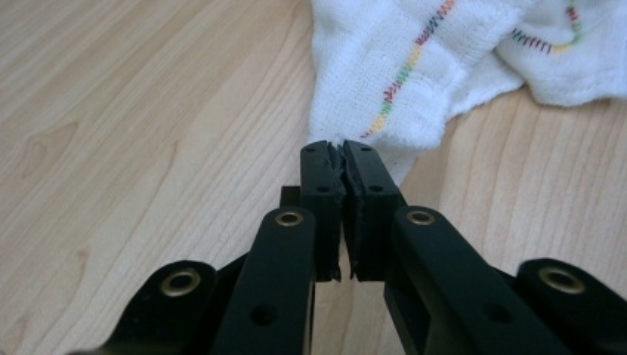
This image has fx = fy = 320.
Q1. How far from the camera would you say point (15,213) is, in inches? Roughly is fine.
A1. 6 in.

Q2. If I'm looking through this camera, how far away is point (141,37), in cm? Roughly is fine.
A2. 20 cm.

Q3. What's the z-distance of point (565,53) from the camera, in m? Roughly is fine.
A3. 0.15 m.

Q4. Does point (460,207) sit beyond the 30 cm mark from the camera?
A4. No.

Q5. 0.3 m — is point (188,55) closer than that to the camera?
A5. Yes.

